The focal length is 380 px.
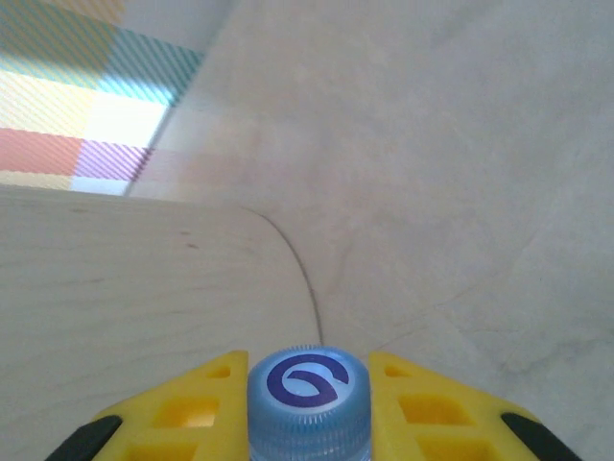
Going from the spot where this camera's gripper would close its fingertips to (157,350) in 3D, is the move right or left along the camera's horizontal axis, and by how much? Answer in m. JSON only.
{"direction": "left", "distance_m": 0.071}

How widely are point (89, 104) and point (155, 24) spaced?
0.433 feet

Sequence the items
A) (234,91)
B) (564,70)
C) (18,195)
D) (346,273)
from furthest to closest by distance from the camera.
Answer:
(234,91) → (346,273) → (18,195) → (564,70)

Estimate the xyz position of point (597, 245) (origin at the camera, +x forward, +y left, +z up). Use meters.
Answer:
(0.143, -0.113, -0.005)

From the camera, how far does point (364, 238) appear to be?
0.230m

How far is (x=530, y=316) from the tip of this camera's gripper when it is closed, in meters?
0.118

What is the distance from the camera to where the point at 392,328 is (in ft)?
0.706

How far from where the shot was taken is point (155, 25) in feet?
1.175

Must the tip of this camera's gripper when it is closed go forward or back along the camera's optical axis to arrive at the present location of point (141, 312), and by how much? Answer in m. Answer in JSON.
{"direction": "forward", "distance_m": 0.089}

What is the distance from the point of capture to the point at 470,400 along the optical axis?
6.6cm

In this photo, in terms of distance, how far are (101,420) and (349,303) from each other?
0.189 metres

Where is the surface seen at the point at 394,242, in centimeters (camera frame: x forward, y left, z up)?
(21.3, -5.2, -0.6)

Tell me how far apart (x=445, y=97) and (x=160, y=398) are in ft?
0.602

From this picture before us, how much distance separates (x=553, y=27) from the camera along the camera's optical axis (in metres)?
0.153

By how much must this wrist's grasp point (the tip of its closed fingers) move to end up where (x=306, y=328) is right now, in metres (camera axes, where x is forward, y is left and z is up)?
(0.158, -0.001, -0.029)

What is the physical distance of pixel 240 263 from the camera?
23.7 cm

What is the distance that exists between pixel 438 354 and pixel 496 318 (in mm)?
37

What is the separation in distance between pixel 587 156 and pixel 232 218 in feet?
0.678

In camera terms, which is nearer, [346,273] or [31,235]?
[31,235]

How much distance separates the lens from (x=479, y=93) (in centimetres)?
17.6

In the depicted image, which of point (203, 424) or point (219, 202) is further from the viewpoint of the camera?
point (219, 202)

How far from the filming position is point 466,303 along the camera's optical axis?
182 millimetres

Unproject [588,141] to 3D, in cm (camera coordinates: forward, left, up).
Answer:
(14.5, -11.1, 3.5)

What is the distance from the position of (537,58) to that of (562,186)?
56mm

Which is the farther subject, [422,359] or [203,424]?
[422,359]

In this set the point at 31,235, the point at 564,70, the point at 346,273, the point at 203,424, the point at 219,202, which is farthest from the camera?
the point at 219,202

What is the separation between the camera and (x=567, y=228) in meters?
0.150
